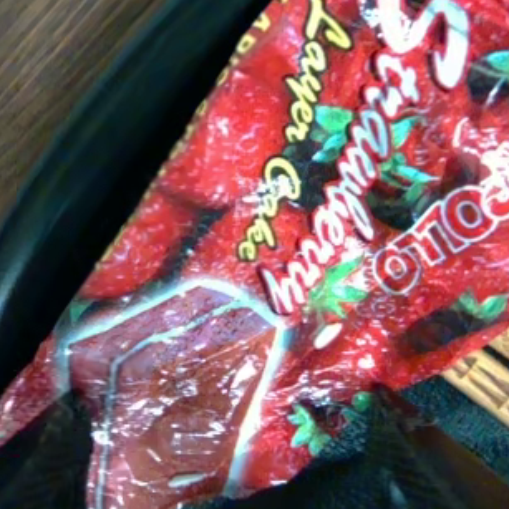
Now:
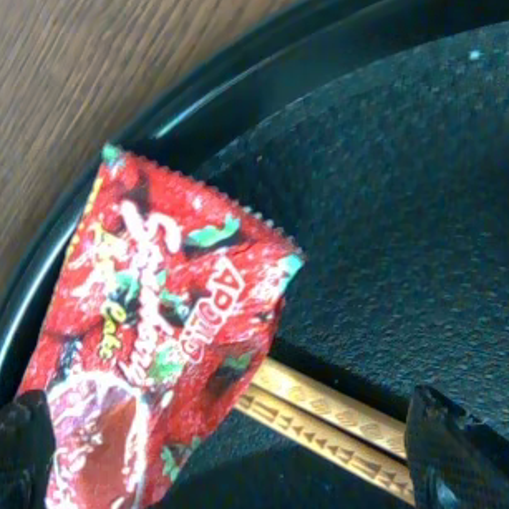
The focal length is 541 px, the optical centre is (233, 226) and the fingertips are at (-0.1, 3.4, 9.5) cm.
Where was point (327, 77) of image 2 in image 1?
out of view
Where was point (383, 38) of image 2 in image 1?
out of view
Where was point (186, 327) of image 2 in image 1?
[409, 230]
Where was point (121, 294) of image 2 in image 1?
[309, 150]
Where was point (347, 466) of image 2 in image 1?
out of view
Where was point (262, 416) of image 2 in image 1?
[485, 393]
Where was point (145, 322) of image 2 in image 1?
[330, 209]
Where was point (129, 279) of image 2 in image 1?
[334, 124]
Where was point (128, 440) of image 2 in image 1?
[240, 393]
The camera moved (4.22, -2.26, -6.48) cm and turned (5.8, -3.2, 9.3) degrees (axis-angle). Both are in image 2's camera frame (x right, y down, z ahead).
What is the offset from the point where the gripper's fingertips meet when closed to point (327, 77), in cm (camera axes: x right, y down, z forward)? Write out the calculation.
In image 1: out of view, so can't triangulate
Estimated depth ≈ 13.3 cm
Right of the camera = (x - centre x) * depth / focal length = (327 - 233) * 13.3 / 541 = 2.3 cm
Down from the camera = (y - centre y) * depth / focal length = (77 - 226) * 13.3 / 541 = -3.7 cm
From the fingertips = (right, down, depth) - fingertips = (2.3, -3.7, 13.3) - (-0.1, 3.4, 9.5) = (2.4, -7.1, 3.8) cm
Is that point where the fingertips would close? no
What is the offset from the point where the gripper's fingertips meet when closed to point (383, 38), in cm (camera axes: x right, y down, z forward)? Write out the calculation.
In image 1: out of view, so can't triangulate
Estimated depth ≈ 12.6 cm
Right of the camera = (x - centre x) * depth / focal length = (383 - 233) * 12.6 / 541 = 3.5 cm
Down from the camera = (y - centre y) * depth / focal length = (38 - 226) * 12.6 / 541 = -4.4 cm
From the fingertips = (right, down, depth) - fingertips = (3.5, -4.4, 12.6) - (-0.1, 3.4, 9.5) = (3.6, -7.8, 3.1) cm
Is that point where the fingertips would close? no
